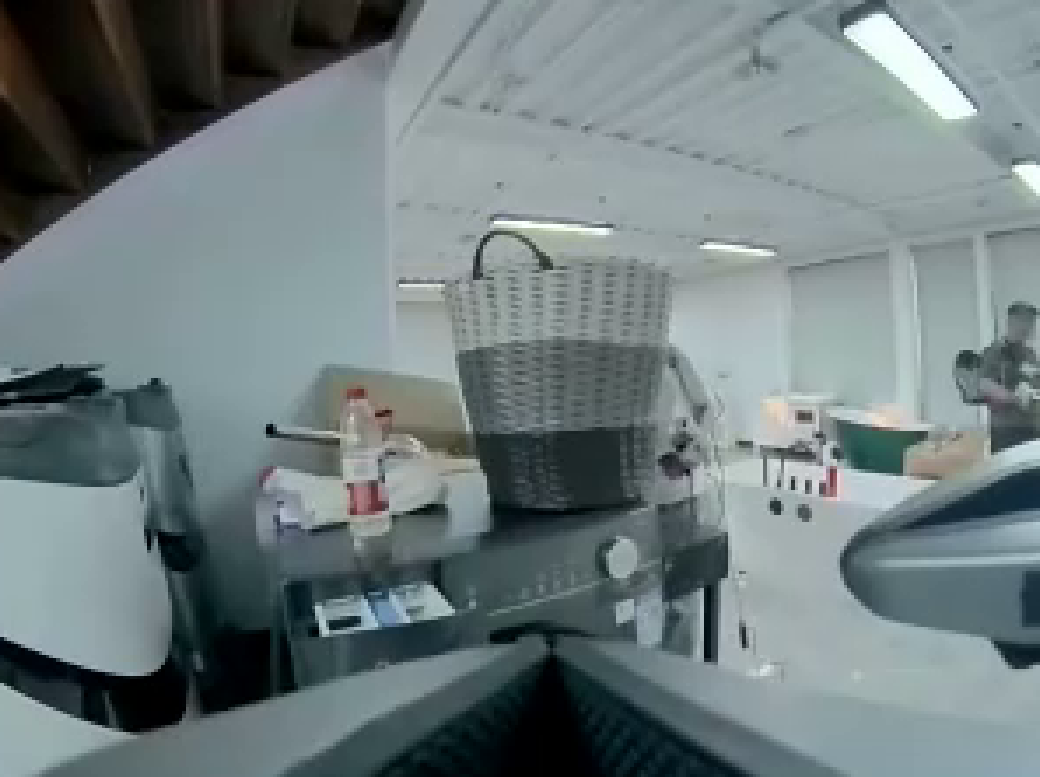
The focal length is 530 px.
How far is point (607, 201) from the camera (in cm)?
438.4
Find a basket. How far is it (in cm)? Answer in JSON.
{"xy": [562, 348], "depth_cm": 83.0}
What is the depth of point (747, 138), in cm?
329.4
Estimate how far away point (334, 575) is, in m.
0.616
